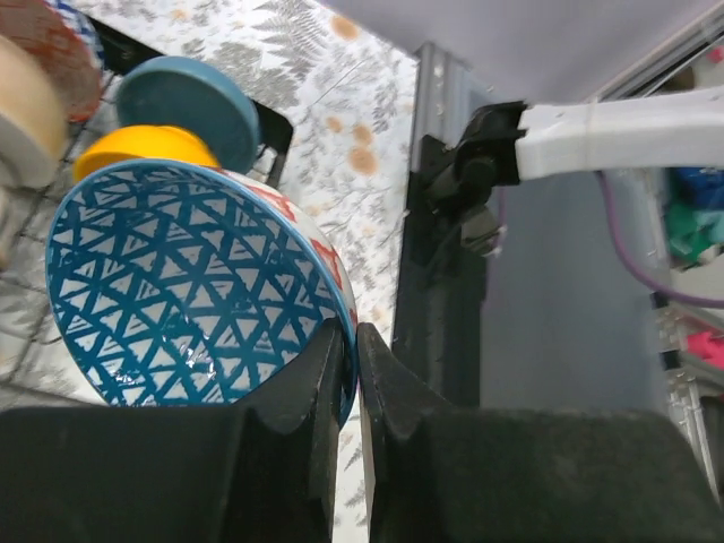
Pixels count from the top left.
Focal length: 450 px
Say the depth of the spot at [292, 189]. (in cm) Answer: Maybe 47.5 centimetres.
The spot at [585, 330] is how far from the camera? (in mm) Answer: Maybe 634 millimetres.
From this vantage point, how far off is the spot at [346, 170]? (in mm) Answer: Looks like 521 millimetres.
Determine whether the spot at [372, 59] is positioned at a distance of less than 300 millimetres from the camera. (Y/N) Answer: N
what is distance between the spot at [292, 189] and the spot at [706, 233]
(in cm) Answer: Close to 102.5 centimetres.
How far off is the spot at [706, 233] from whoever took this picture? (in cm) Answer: About 100.6 centimetres.
